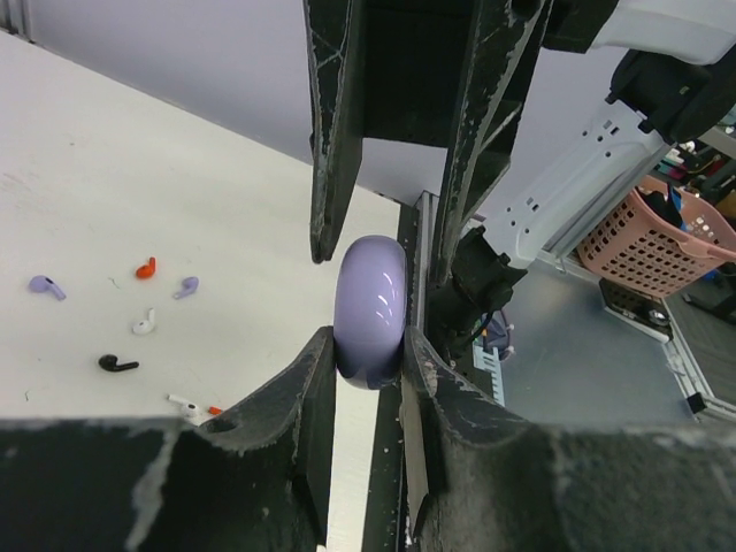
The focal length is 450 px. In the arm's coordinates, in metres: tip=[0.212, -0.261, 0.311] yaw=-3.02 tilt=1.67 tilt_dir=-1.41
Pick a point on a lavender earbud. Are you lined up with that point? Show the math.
Lavender earbud: at (39, 284)
Where the gripper would land if it went straight down: (367, 332)
Error right in the image ~ -0.228 m
Error up in the image ~ 0.203 m
Image right, in the arm's axes = (cos(yaw), sin(yaw)) = (cos(-3.02), sin(-3.02)) = (-0.993, -0.121)
Image up, in the arm's axes = (-sin(yaw), cos(yaw)) = (0.121, -0.993)
Move = error right * image right + error up * image up = -0.228 * (-0.993, -0.121) + 0.203 * (0.121, -0.993) = (0.251, -0.174) m
New position = tip + move = (0.212, -0.261) + (0.251, -0.174) = (0.463, -0.435) m
Length of the move = sqrt(0.251**2 + (-0.174)**2) = 0.305 m
Lined up (within 0.02 m)? 0.305 >= 0.02, so no
